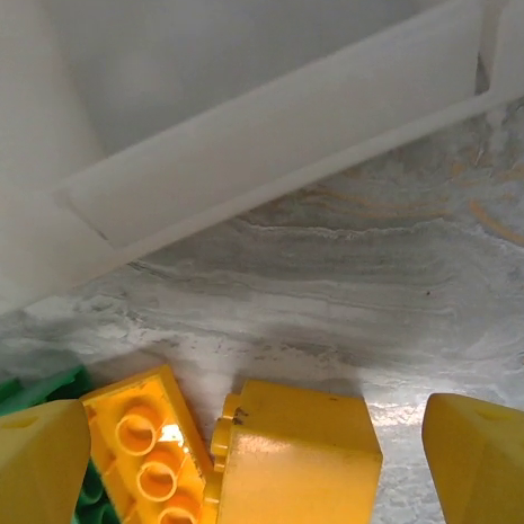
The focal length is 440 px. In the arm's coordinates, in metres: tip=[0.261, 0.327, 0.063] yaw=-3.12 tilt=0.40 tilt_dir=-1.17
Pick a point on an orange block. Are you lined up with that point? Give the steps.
Orange block: at (301, 451)
Going straight down, the gripper lands at: (278, 355)
Gap right in the image ~ 0.009 m
Gap up in the image ~ -0.015 m
Image right, in the arm's axes = (cos(yaw), sin(yaw)) = (cos(-3.12), sin(-3.12)) = (-1.000, -0.022)
Image up, in the arm's axes = (-sin(yaw), cos(yaw)) = (0.022, -1.000)
Move = gap right * image right + gap up * image up = 0.009 * (-1.000, -0.022) + (-0.015) * (0.022, -1.000) = (-0.009, 0.015) m
Goal = tip + move = (0.261, 0.327) + (-0.009, 0.015) = (0.252, 0.342) m
Distance to move = sqrt((-0.009)**2 + 0.015**2) = 0.017 m
Lined up (within 0.02 m)? 0.017 < 0.02, so yes
